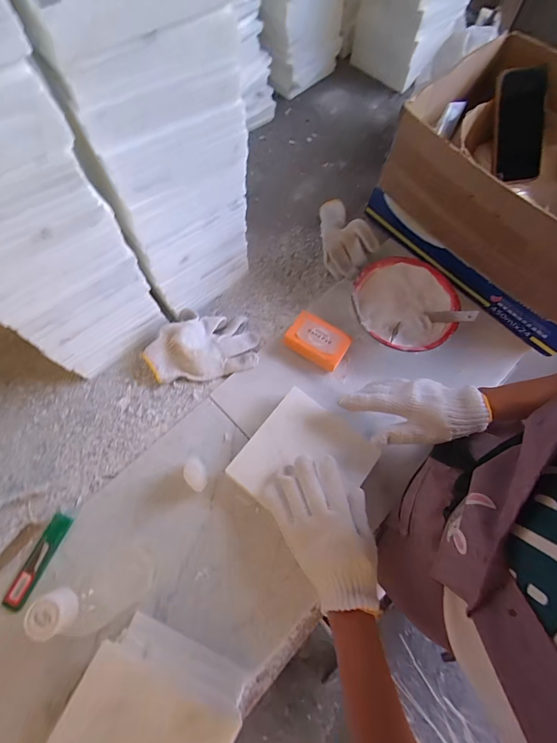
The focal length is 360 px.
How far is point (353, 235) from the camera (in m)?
0.607
